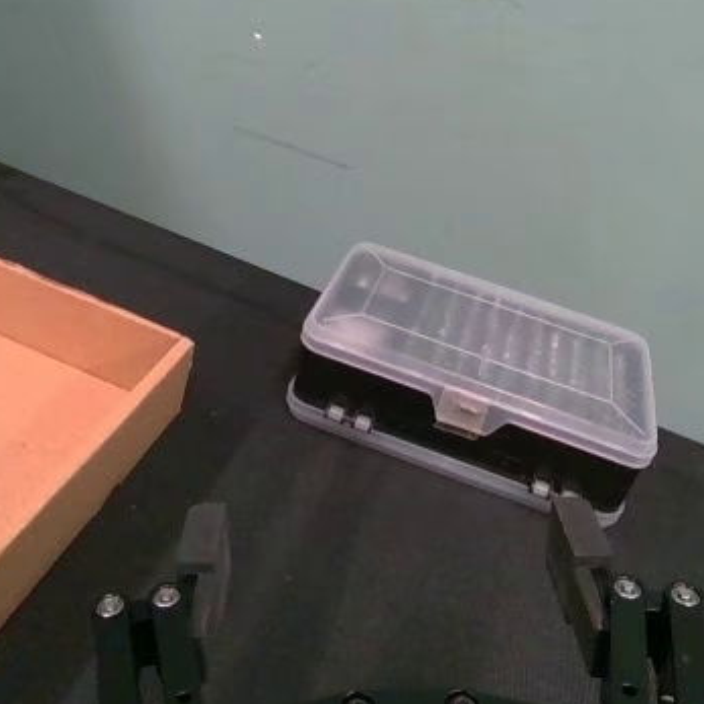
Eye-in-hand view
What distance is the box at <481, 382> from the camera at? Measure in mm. Approximately 337 millimetres
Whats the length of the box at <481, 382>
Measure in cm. Approximately 15.3 centimetres
